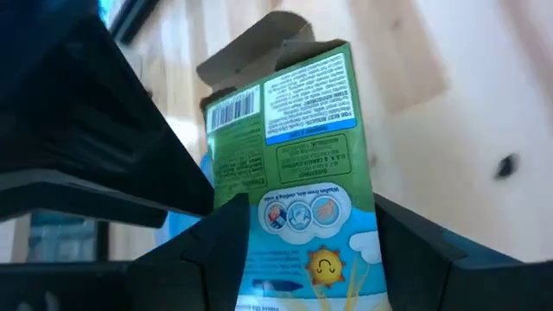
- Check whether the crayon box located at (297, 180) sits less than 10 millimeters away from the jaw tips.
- No
